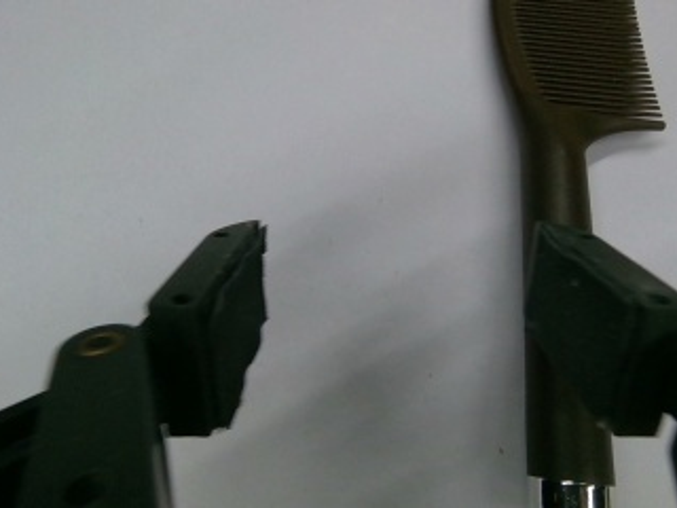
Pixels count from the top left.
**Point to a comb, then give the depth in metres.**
(561, 159), 0.135 m

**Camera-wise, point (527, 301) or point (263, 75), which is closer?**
point (527, 301)

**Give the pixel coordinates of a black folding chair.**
not found

